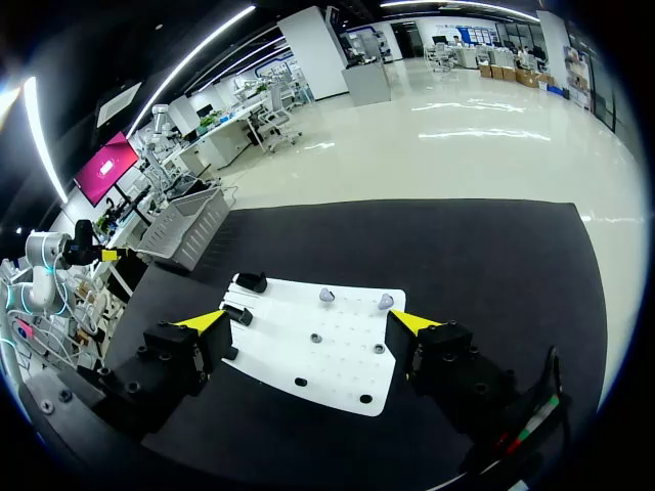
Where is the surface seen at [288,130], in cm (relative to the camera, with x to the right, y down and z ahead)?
(-46.2, -183.6, 332.8)

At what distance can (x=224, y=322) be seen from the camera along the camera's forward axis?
92 millimetres

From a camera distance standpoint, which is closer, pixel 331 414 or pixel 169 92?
pixel 331 414

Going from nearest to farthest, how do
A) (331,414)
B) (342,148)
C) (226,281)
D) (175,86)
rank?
1. (331,414)
2. (226,281)
3. (342,148)
4. (175,86)

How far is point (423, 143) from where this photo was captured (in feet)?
5.973

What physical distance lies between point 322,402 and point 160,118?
2.953 metres

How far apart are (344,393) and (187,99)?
21.984ft

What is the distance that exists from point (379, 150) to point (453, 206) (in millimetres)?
1921

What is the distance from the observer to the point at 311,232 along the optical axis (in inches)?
15.61

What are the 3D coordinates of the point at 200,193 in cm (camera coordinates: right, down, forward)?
(-35.8, -14.0, 59.6)

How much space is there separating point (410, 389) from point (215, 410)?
27.4cm

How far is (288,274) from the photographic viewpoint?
350mm

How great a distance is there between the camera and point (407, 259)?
0.285 metres

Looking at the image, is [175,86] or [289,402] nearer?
[289,402]

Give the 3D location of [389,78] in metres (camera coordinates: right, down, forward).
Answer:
(1.777, -3.864, 3.924)

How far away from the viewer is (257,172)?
2.736 metres

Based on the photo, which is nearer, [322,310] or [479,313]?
[479,313]

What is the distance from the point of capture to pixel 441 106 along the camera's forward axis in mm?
2300

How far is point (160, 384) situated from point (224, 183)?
3.347 metres

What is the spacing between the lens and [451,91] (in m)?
2.643

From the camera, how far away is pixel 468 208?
0.967ft

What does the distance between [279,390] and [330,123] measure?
3.486m

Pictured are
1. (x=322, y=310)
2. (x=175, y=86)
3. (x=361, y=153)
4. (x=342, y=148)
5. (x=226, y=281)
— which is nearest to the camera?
(x=322, y=310)
